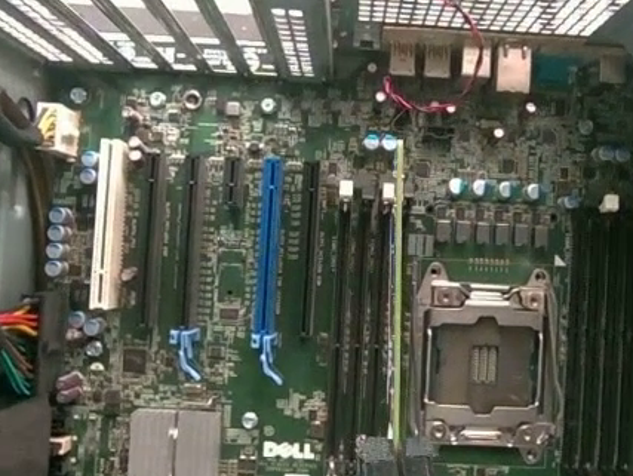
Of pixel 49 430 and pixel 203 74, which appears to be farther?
pixel 203 74

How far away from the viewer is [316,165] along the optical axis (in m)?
0.30

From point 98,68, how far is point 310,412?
0.693ft

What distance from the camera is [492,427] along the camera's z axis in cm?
29.7

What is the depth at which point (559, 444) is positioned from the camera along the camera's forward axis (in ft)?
0.98

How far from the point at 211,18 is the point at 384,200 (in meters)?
0.12

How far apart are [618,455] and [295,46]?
264 millimetres

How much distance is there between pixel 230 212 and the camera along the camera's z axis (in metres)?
0.31

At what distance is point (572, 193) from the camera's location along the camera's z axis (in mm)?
303

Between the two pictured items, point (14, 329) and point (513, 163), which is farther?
point (513, 163)

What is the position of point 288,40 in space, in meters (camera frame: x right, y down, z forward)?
(-0.012, -0.084, 0.251)

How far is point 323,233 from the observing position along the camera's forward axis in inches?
12.19

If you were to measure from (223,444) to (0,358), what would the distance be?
11.3 centimetres

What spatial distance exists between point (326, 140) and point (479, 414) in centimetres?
16.5

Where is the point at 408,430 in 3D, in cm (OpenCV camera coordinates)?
(4.8, 10.1, 30.1)

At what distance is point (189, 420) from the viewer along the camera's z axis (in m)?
0.30

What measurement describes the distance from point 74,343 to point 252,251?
10.4 centimetres

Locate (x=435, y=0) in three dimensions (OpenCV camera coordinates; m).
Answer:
(0.051, -0.102, 0.246)

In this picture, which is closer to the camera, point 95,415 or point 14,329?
point 14,329

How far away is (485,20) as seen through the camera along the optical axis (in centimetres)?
26.1

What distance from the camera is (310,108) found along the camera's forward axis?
12.31 inches
